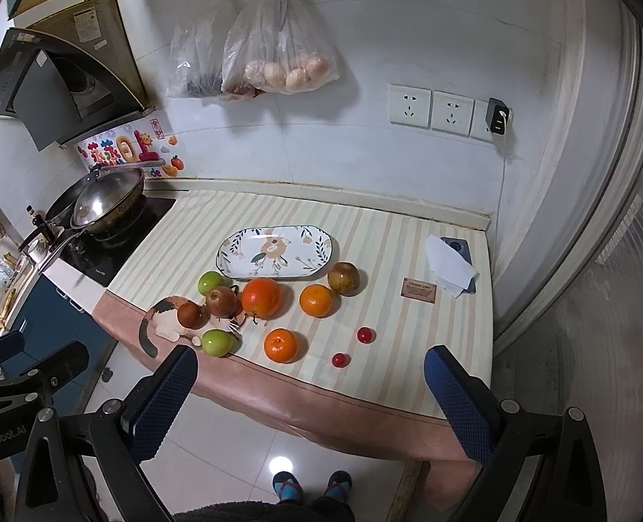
- Distance, pixel x=96, y=226 to the empty oval floral plate at x=276, y=252 (mm)?
= 593
- In three-dimensional space, how far apart are pixel x=377, y=209 and pixel x=112, y=313 (mm)?
= 774
- How much distance separates the camera from the empty oval floral plate at x=276, y=252 (mm)?
= 640
- what is distance between pixel x=177, y=392 and pixel x=291, y=173
Give it in mm.
= 707
- distance from camera to pixel x=112, y=313 (mm)?
= 570
- Pixel x=177, y=392 and pixel x=377, y=209: which of them is farther from the lens?
= pixel x=377, y=209
